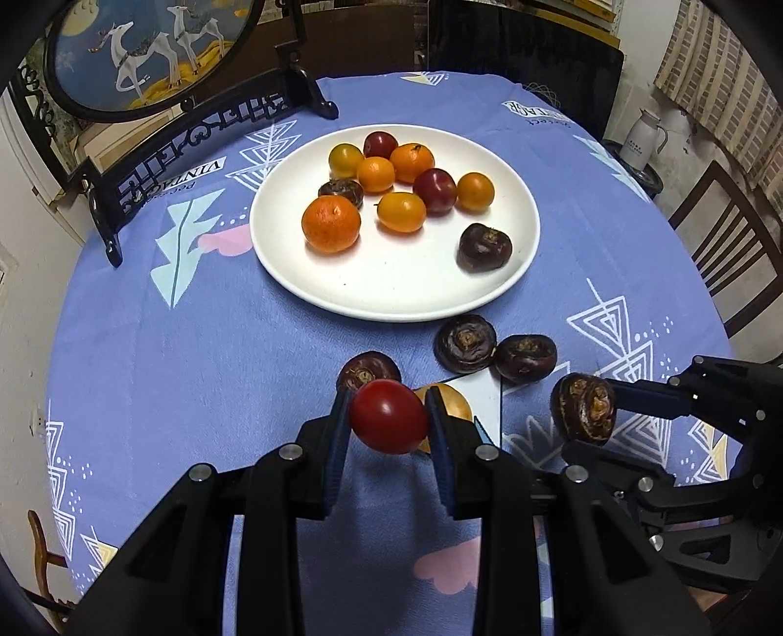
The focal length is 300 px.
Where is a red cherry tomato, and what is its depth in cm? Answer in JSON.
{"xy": [387, 416], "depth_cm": 10.1}
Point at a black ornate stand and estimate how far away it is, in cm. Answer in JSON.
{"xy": [270, 96], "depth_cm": 34.0}
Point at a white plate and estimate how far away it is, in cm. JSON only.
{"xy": [390, 279], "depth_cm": 22.9}
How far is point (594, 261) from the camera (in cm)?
24.7
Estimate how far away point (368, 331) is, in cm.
21.8
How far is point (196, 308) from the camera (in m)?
0.230
